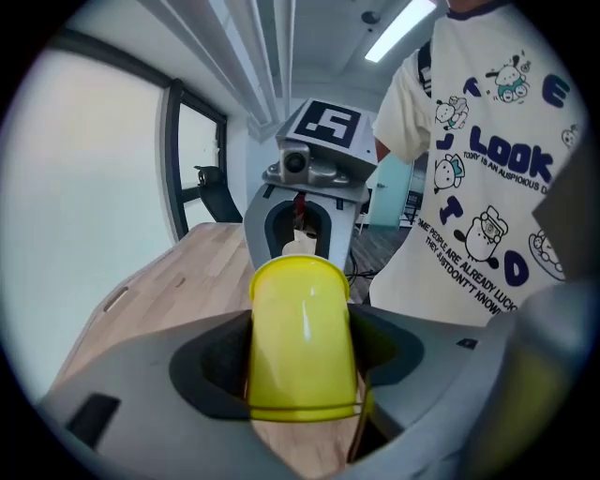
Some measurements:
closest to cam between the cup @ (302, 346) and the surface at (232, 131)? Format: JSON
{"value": "cup @ (302, 346)"}
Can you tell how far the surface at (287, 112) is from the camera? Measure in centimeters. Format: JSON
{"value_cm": 173.4}
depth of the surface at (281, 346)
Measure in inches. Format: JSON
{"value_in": 2.7}
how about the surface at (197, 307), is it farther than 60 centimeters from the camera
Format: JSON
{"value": false}
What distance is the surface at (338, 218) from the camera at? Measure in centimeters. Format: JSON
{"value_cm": 11.2}
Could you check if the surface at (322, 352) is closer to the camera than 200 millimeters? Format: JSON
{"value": true}
